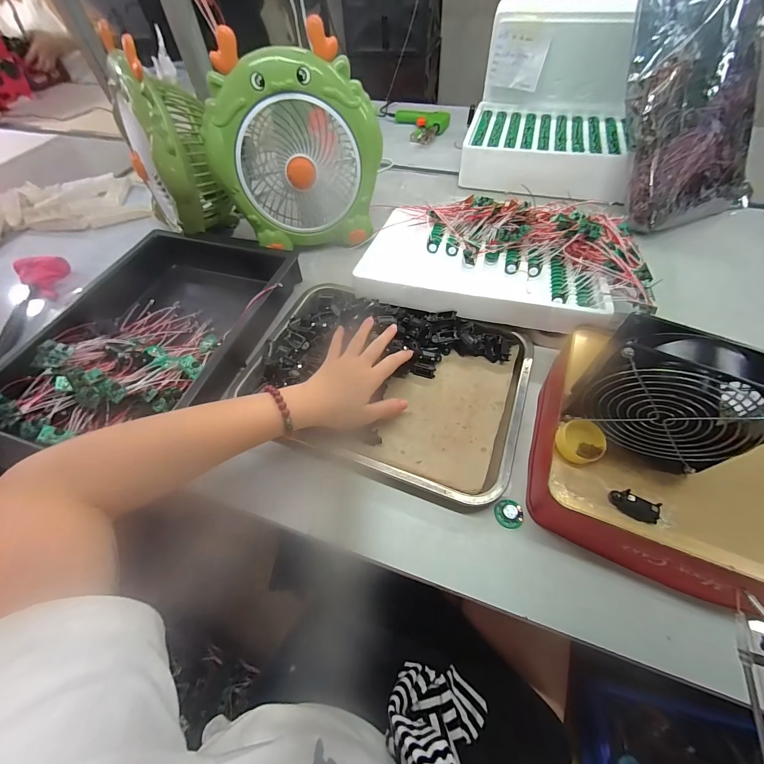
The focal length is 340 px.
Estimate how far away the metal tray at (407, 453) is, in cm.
43.9
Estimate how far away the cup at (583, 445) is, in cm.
31.9
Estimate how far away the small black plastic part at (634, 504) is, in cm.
28.9
